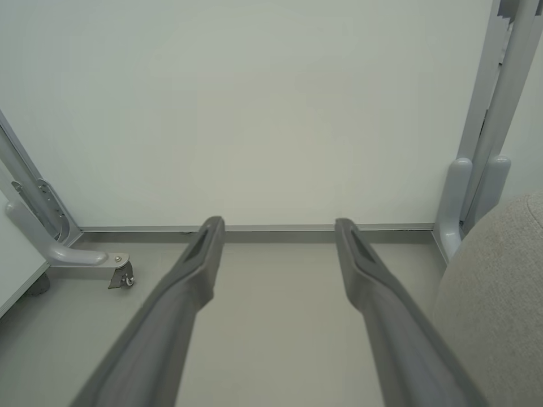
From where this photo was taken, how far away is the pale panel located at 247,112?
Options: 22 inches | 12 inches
22 inches

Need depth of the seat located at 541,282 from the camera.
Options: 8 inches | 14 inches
8 inches

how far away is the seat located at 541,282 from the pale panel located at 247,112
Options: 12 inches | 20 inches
20 inches

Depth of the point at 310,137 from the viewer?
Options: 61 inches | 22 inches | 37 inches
22 inches

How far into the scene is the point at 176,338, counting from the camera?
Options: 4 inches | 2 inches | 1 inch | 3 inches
3 inches

